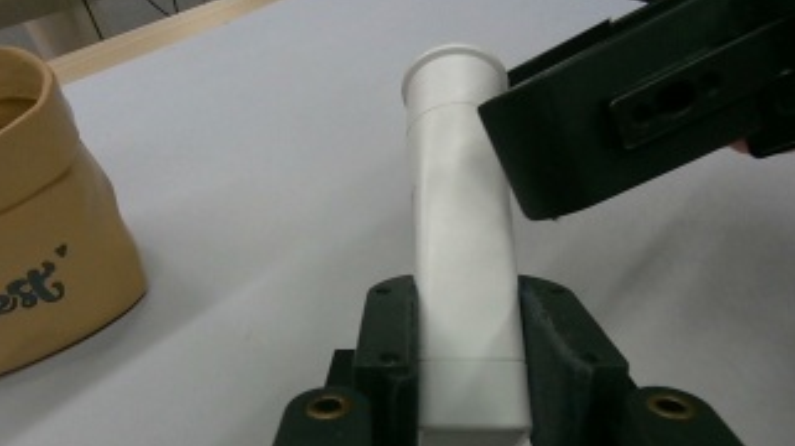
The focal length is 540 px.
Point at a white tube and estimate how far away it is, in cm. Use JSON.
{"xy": [474, 367], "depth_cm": 8.3}
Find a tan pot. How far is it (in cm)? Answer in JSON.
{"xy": [18, 261], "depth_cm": 15.3}
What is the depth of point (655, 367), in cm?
17.5
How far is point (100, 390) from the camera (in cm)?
17.4
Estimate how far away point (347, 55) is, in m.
0.34
